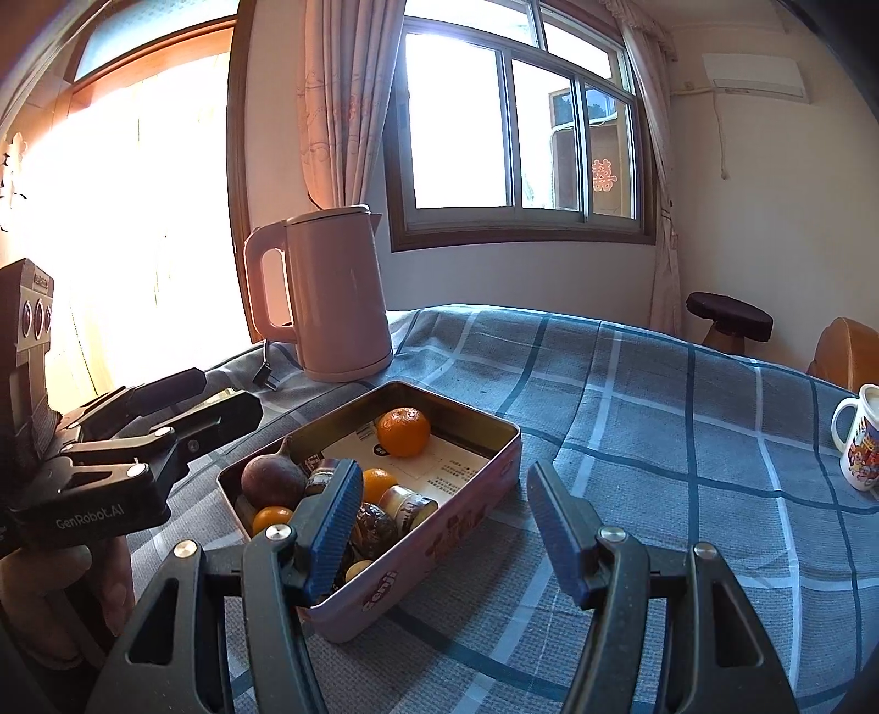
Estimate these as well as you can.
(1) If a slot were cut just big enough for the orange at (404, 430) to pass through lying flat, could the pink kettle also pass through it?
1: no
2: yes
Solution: 1
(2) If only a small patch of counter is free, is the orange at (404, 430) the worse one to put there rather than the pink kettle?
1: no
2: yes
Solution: 1
